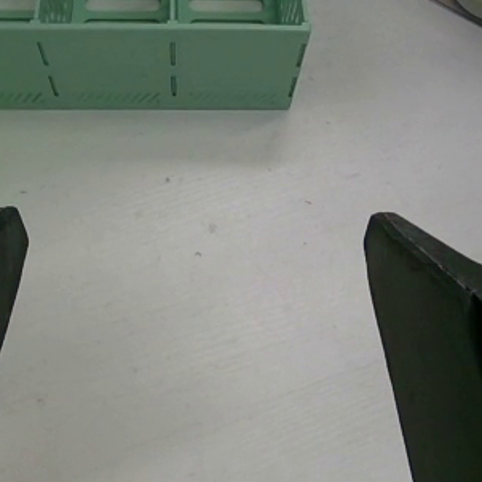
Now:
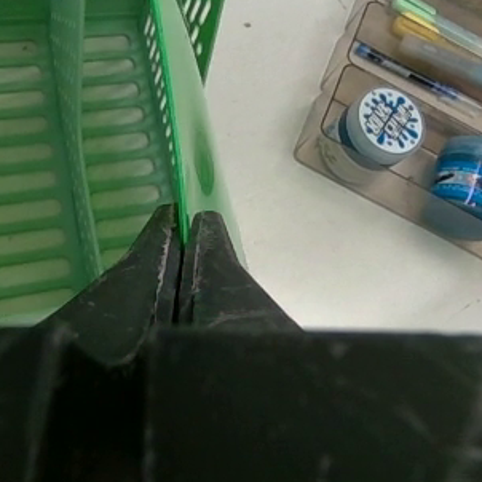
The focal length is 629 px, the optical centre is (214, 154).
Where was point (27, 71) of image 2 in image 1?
out of view
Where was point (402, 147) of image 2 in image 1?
out of view
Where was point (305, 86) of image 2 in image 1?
out of view
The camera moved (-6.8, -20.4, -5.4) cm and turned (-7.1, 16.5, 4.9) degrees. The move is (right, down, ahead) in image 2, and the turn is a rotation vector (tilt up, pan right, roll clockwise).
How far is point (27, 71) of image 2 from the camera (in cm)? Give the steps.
In image 1: out of view, so can't triangulate
Depth by eye ~ 52.1 cm
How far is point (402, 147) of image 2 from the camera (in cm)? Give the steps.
In image 1: out of view, so can't triangulate
Depth by eye ~ 50.8 cm
